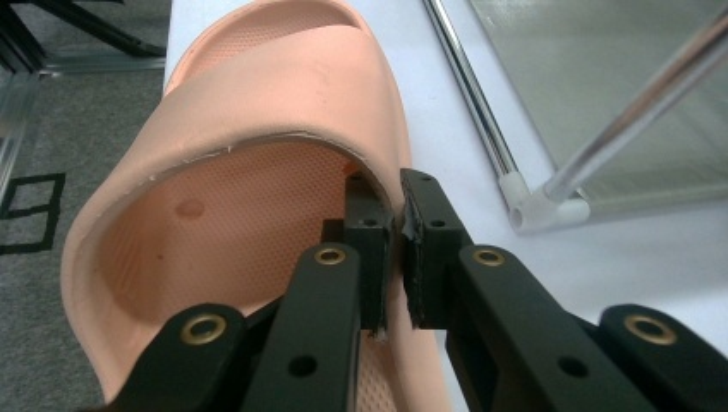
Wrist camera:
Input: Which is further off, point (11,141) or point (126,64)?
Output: point (126,64)
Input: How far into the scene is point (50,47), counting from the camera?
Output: 1105 millimetres
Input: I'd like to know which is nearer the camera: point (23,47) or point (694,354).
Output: point (694,354)
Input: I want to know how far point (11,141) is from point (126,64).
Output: 358 millimetres
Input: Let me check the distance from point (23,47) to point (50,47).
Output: 76 millimetres
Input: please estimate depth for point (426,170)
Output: 186 millimetres
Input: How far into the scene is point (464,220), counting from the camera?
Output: 175 millimetres
